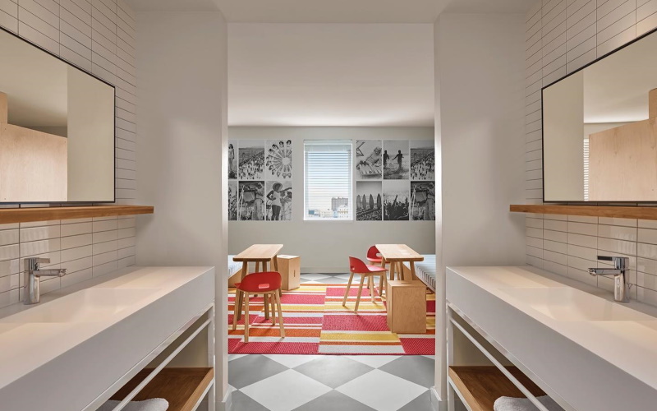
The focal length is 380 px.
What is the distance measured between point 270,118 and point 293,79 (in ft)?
6.90

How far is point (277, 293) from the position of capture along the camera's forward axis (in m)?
3.88

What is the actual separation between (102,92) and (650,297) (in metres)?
2.85

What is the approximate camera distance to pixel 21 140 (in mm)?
1511

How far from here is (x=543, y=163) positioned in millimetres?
2281

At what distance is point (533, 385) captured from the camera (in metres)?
1.92

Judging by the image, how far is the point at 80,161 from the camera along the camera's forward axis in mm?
1921

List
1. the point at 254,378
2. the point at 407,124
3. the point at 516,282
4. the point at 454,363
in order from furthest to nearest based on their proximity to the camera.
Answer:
the point at 407,124
the point at 254,378
the point at 454,363
the point at 516,282

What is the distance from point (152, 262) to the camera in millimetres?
2500

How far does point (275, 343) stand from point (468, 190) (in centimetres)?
230

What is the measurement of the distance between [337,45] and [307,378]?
9.00ft

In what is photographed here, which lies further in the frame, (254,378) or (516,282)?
(254,378)

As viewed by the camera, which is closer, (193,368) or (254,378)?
(193,368)

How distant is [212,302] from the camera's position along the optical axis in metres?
2.37

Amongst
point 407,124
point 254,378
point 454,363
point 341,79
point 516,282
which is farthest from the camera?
point 407,124

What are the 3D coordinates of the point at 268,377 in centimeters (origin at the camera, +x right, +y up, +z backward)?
(-46, -133, -295)

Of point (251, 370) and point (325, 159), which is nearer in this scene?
point (251, 370)

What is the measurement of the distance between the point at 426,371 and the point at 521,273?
1.30 m

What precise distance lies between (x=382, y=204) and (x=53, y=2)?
18.7 feet

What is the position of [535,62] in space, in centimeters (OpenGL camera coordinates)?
(131, 90, -240)

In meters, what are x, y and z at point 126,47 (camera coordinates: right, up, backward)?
(-1.27, 1.00, -2.41)

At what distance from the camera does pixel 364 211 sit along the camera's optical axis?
22.8 ft

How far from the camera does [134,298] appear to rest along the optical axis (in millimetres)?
1834
